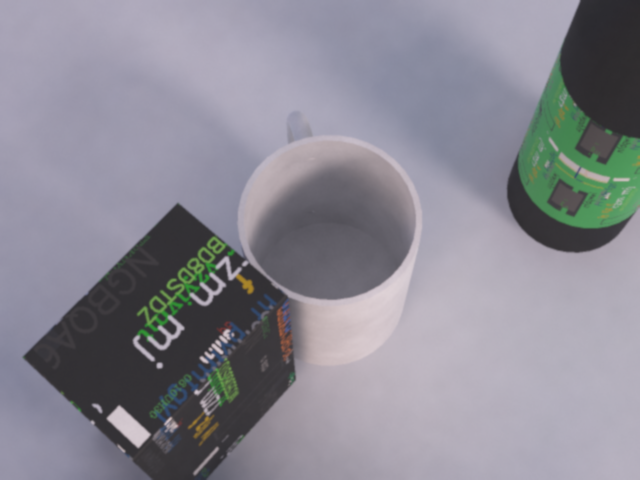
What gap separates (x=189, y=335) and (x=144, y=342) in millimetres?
19

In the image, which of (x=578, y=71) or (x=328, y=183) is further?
(x=328, y=183)

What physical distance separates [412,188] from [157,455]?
17.6 centimetres

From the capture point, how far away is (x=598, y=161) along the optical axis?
19.83 inches

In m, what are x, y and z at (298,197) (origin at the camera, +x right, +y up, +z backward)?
(-0.012, 0.024, -0.572)

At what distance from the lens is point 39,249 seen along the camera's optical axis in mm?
615

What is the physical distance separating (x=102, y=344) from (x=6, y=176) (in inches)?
9.40

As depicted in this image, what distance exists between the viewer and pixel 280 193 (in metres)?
0.553

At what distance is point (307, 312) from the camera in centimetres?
49.8

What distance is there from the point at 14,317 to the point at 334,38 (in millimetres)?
265

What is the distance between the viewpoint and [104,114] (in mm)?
648

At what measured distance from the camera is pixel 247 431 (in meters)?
0.570

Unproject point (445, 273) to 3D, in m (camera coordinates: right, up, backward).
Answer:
(0.074, -0.020, -0.609)

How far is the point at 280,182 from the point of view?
0.540 m

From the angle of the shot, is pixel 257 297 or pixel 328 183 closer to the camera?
pixel 257 297

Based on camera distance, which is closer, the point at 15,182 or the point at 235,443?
the point at 235,443

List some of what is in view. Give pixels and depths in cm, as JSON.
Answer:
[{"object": "box", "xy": [173, 350], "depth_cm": 43.1}]

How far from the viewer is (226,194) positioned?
62.8cm
